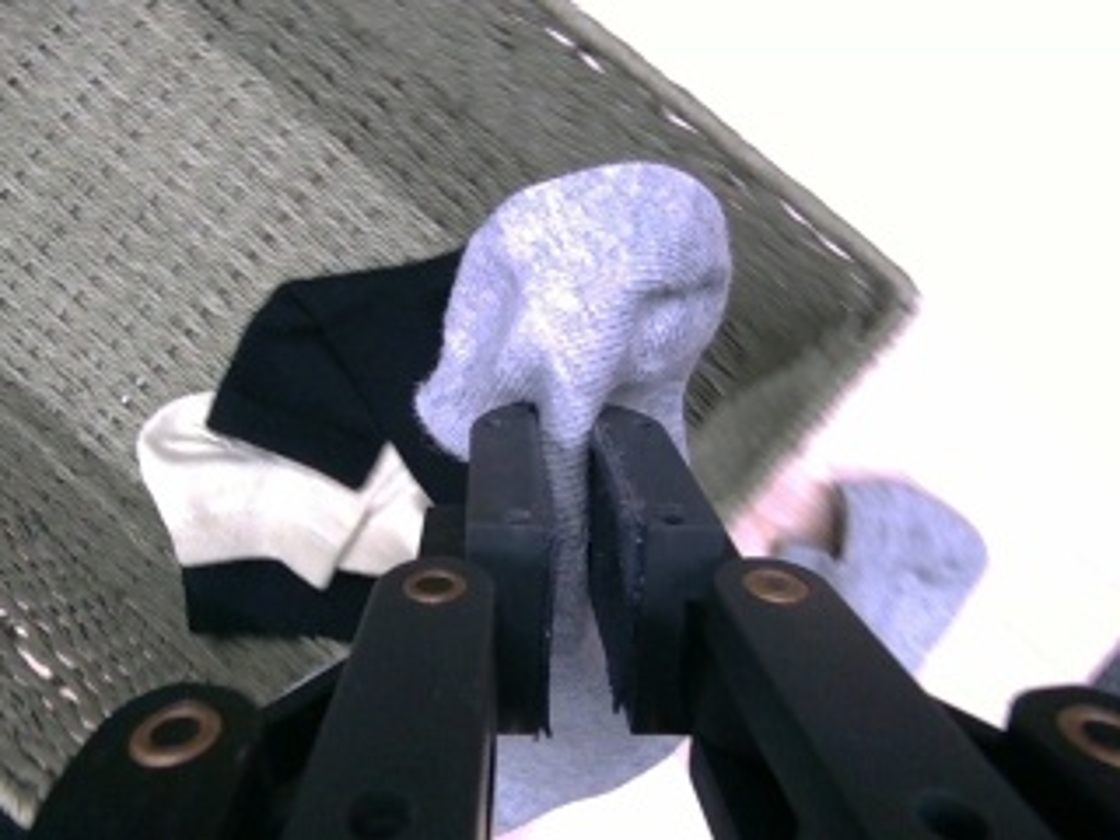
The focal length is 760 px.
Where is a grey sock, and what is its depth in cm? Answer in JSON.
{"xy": [904, 572], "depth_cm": 30.0}
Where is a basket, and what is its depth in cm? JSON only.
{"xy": [54, 183], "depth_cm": 32.1}
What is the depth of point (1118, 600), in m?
0.301
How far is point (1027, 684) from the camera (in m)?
0.302
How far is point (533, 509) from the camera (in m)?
0.083
